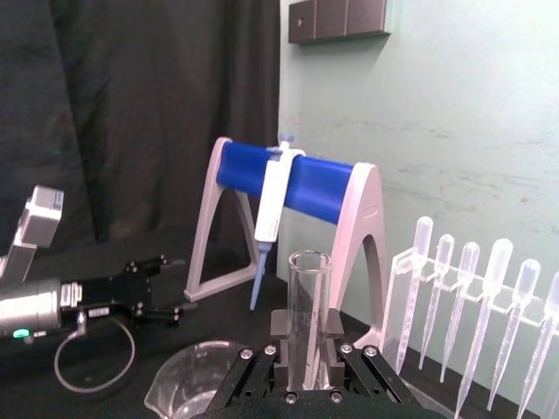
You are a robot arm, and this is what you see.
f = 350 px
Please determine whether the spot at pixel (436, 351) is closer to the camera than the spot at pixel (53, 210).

No

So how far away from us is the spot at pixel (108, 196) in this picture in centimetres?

79.7

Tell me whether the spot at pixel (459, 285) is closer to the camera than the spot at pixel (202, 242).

Yes

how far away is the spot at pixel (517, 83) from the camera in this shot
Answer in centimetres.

57.5

